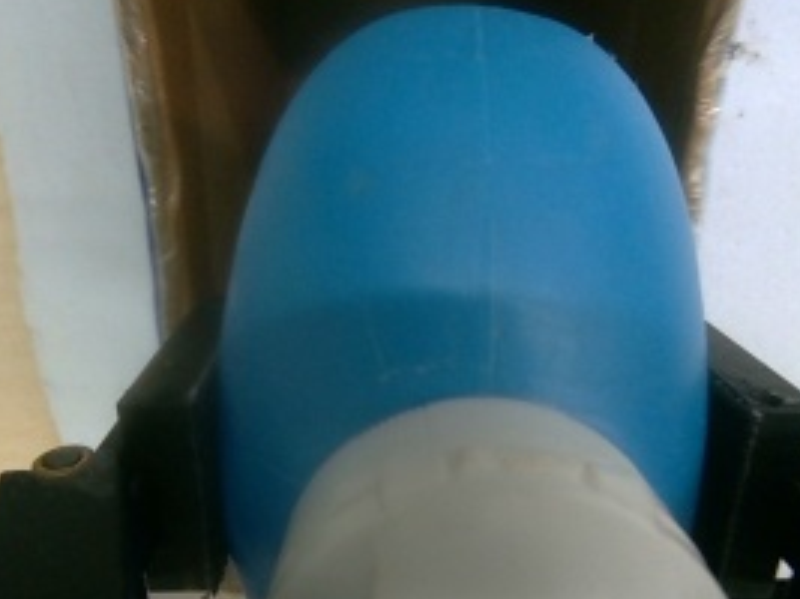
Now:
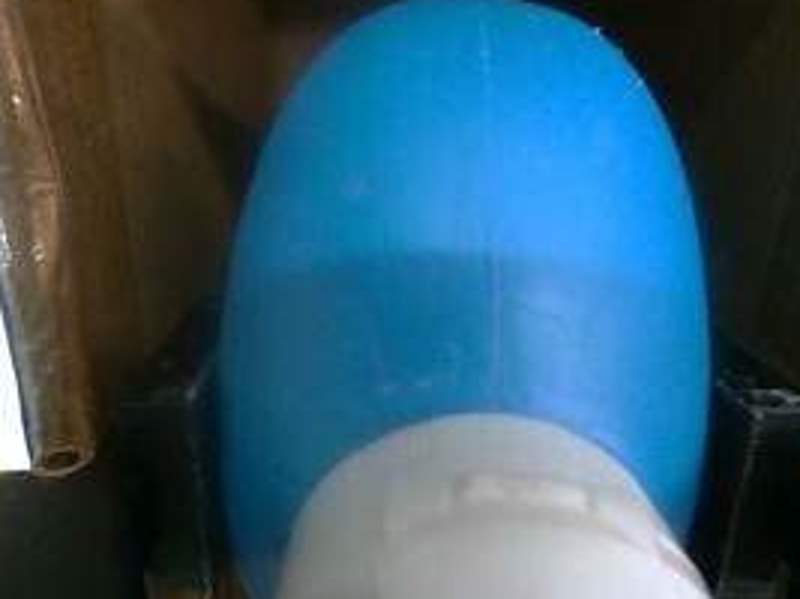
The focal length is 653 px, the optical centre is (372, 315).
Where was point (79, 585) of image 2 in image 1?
on the gripper
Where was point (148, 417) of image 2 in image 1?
on the gripper
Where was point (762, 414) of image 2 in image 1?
on the gripper
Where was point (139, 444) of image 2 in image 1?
on the gripper
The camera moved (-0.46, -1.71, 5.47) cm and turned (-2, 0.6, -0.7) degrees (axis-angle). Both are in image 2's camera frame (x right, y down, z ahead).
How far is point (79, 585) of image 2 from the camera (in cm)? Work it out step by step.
Match in image 1: it moves with the camera, so can't triangulate
Depth by eye: about 5.7 cm
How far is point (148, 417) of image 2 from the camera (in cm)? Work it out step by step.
Match in image 1: it moves with the camera, so can't triangulate
Depth by eye: about 7.4 cm
